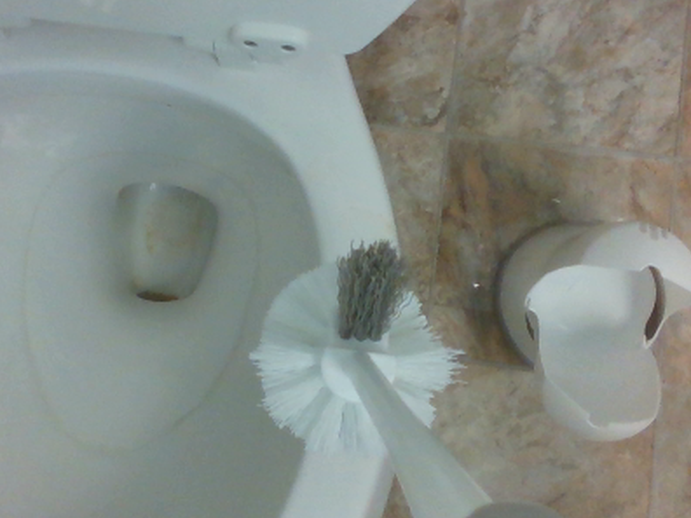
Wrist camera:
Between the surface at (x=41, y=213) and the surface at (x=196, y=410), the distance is 0.174 m.
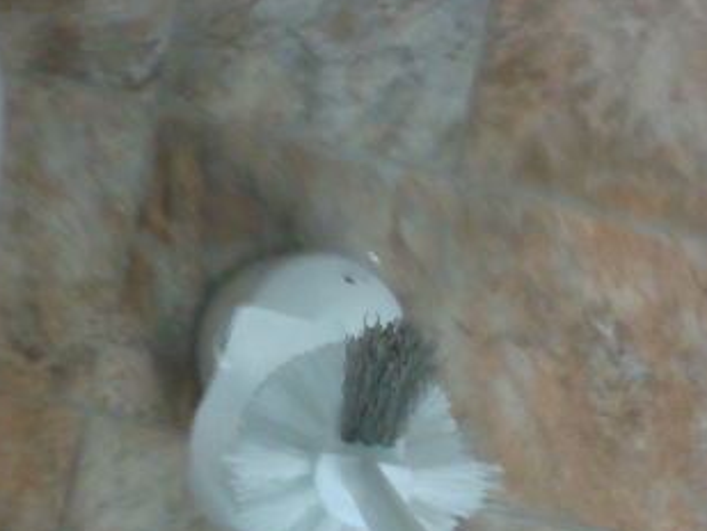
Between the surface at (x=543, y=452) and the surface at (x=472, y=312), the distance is 0.098 m.
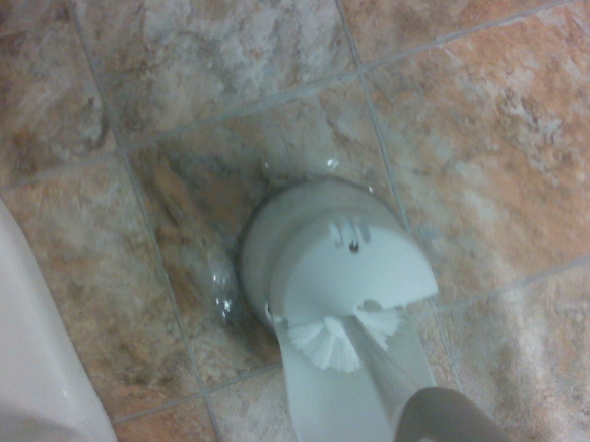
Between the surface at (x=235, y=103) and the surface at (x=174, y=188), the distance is 0.082 m.
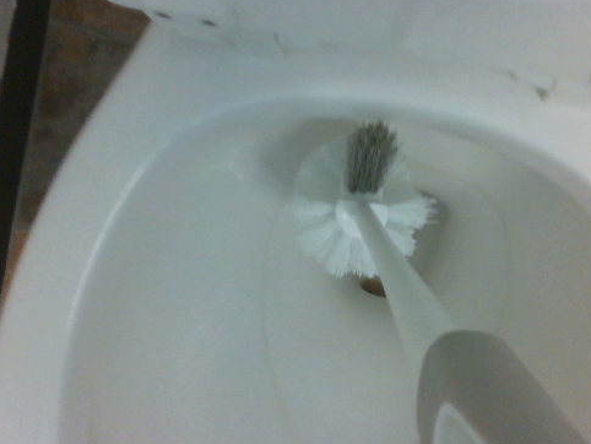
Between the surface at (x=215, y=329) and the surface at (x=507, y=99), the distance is 0.244 m.
